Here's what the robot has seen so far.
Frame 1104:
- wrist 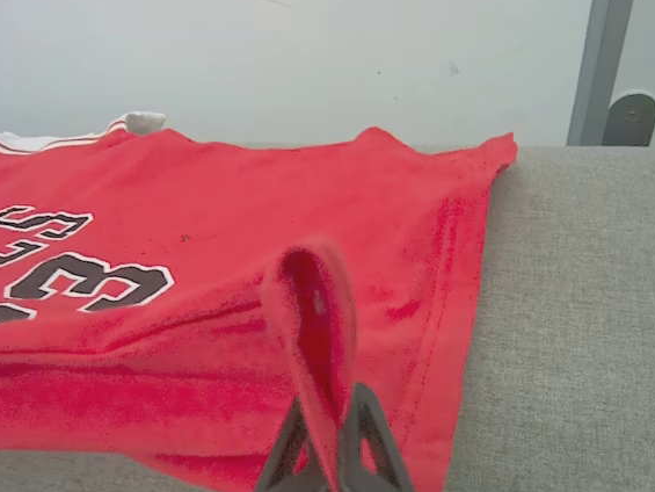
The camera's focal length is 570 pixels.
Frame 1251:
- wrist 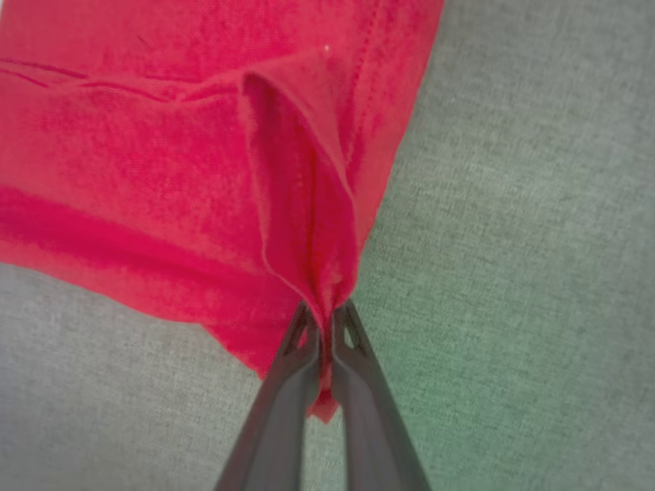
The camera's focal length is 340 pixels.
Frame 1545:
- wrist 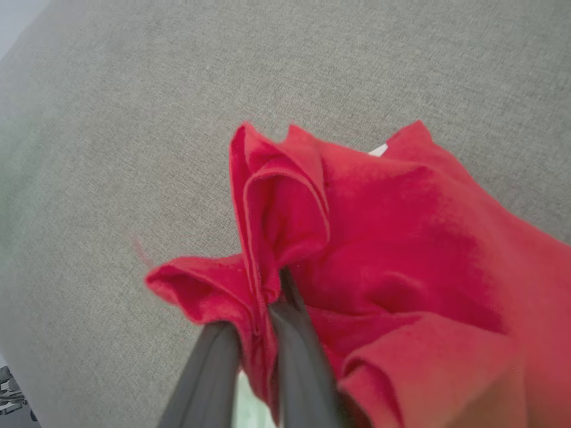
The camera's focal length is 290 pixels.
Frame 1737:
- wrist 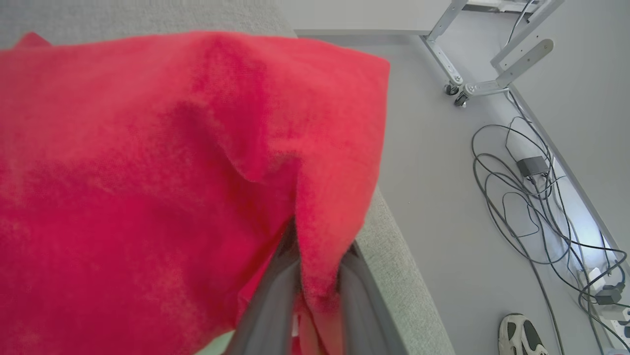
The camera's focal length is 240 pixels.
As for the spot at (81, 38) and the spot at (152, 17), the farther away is the spot at (152, 17).
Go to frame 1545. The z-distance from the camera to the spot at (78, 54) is 28 centimeters.
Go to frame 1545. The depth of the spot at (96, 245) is 19 centimeters.
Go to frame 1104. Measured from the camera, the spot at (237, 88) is 56 centimeters away.
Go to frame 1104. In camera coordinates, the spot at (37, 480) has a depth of 22 centimeters.
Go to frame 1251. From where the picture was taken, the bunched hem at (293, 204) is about 10 centimeters away.
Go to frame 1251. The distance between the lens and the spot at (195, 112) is 10 centimeters.
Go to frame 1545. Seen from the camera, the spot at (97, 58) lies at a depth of 26 centimeters.
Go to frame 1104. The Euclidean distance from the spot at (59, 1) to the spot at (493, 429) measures 53 centimeters.
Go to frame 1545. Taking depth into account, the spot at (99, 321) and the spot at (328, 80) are 22 centimeters apart.
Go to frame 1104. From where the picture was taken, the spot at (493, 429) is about 21 centimeters away.
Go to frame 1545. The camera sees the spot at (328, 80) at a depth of 19 centimeters.
